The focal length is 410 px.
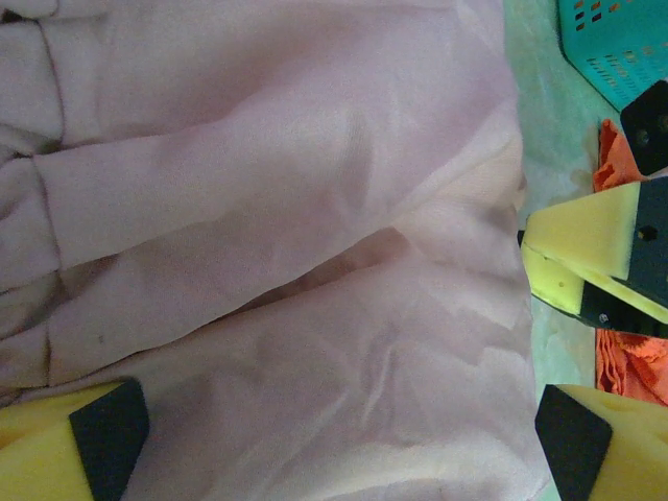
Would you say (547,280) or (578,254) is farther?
(547,280)

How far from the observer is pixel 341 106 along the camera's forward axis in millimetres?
116

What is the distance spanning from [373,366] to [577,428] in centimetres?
5.6

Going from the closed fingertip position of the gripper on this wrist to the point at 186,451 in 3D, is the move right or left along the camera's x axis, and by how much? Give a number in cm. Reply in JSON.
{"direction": "left", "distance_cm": 3.6}

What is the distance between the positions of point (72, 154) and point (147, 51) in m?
0.04

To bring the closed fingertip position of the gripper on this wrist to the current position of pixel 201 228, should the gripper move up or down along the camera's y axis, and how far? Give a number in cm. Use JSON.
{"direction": "up", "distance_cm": 3.5}

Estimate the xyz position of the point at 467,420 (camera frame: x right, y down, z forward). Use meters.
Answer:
(0.046, 0.058, 0.140)

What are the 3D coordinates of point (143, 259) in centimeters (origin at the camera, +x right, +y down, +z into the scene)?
(-4.8, 0.2, 10.2)

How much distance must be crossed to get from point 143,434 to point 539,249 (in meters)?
0.16

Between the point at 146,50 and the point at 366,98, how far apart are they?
0.210 feet

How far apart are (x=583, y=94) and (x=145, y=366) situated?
0.48 meters

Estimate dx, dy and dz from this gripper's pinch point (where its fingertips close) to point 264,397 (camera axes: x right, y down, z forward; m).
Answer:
(-0.019, 0.008, 0.009)

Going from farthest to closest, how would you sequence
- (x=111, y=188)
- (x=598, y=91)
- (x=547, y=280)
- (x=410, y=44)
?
(x=598, y=91) > (x=547, y=280) > (x=410, y=44) > (x=111, y=188)

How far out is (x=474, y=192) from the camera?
17.8 centimetres

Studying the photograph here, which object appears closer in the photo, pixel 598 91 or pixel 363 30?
pixel 363 30

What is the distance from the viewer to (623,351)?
0.38m

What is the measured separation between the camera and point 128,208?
95 millimetres

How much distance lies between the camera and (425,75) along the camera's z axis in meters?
0.14

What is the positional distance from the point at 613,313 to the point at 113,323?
9.46 inches

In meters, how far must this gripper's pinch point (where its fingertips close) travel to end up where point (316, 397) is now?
0.02

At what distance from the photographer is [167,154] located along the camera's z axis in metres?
0.10

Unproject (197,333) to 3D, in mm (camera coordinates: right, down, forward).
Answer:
(-36, 22, 107)

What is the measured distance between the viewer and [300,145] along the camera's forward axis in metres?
0.11

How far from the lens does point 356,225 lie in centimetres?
12.0

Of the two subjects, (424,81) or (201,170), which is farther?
(424,81)

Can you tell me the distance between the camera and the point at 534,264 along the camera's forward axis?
22.9 cm

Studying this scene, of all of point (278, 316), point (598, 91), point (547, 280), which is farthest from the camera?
point (598, 91)
